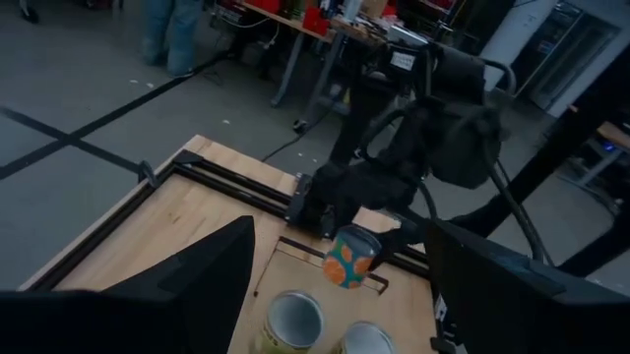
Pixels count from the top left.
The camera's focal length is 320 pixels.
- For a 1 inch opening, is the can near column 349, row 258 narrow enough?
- nope
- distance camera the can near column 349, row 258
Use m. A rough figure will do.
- 0.41 metres
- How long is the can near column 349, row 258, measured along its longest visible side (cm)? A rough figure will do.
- 9 centimetres
